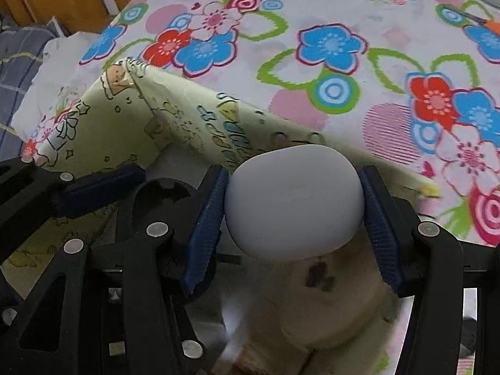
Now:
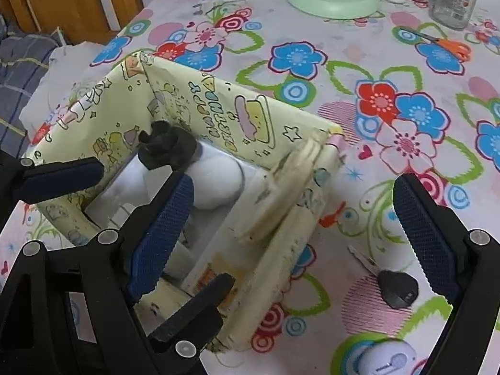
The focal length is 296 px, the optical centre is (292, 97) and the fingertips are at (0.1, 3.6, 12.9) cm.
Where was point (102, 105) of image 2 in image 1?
[80, 138]
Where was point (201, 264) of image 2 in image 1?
[235, 343]
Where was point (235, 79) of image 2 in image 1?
[257, 76]
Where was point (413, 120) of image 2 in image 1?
[474, 125]
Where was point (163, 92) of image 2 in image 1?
[163, 111]
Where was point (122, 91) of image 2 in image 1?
[107, 114]
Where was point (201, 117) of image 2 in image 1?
[219, 149]
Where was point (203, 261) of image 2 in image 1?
[236, 340]
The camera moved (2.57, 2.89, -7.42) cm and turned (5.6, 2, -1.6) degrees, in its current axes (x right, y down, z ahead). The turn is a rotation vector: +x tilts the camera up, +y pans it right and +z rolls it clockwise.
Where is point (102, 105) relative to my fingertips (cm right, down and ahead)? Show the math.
In image 1: (80, 138)
Lens distortion: too large to triangulate
Depth by eye ≈ 21.2 cm
Right of the camera ≈ -16.1 cm
Down from the camera ≈ 0.6 cm
From the fingertips = (right, down, depth) - fingertips = (-16.1, 0.6, 21.2) - (0.1, 3.6, 12.9) = (-16.2, -3.0, 8.3) cm
If I closed now, would that point be between the fingertips? no
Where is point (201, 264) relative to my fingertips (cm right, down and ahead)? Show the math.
In image 1: (235, 343)
Lens distortion: too large to triangulate
Depth by eye ≈ 17.9 cm
Right of the camera ≈ -6.5 cm
Down from the camera ≈ 11.8 cm
From the fingertips = (right, down, depth) - fingertips = (-6.5, 11.8, 17.9) - (0.1, 3.6, 12.9) = (-6.6, 8.2, 5.0) cm
If I closed now, would that point be between the fingertips? no
